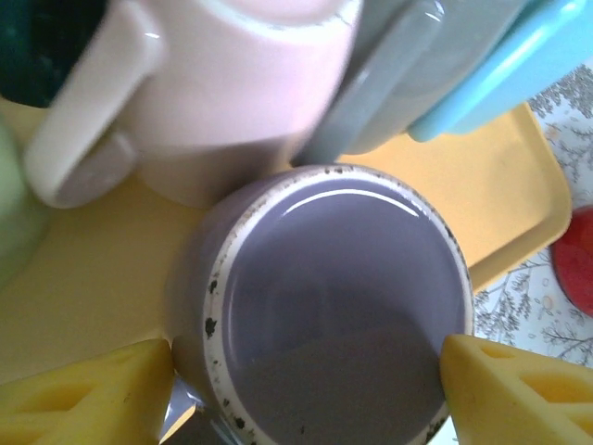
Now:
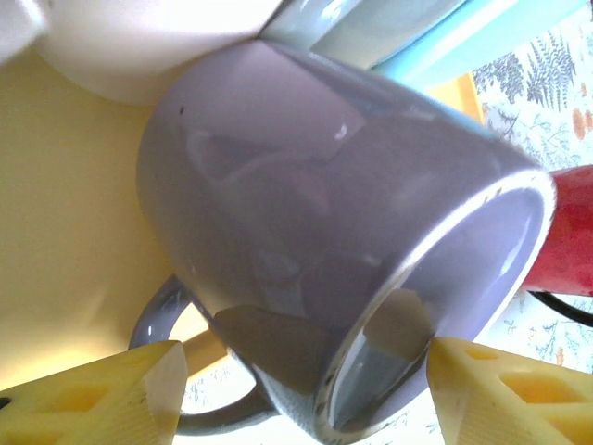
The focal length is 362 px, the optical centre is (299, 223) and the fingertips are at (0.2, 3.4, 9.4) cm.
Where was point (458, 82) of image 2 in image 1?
[512, 114]
